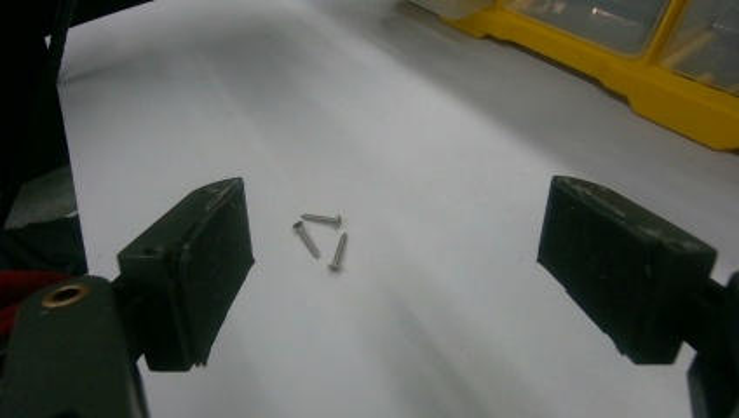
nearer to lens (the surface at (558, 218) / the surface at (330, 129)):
the surface at (558, 218)
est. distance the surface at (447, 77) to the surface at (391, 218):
0.144 m
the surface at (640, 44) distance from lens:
0.231 m
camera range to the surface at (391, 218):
0.207 m
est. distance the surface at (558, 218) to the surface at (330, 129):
0.196 m
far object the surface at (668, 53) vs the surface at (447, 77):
the surface at (447, 77)
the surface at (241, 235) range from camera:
0.097 m
